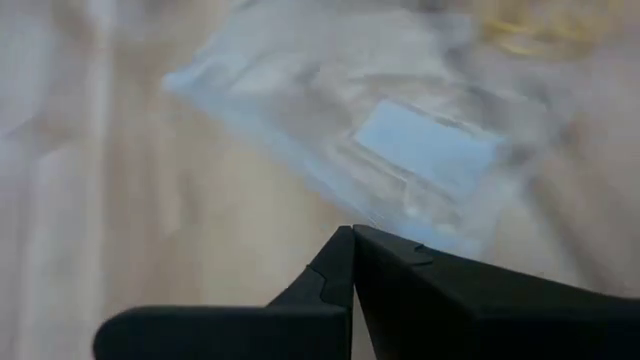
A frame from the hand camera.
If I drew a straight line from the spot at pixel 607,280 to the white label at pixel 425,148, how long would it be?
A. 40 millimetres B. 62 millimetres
B. 62 millimetres
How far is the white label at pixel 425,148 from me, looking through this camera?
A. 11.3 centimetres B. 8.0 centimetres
A. 11.3 centimetres
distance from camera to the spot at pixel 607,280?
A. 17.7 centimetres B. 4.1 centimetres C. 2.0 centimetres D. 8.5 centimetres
D. 8.5 centimetres
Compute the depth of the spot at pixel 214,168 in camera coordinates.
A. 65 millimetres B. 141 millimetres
B. 141 millimetres
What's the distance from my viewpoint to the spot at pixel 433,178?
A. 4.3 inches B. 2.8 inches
A. 4.3 inches
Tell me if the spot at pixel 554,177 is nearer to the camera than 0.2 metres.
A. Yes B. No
A. Yes
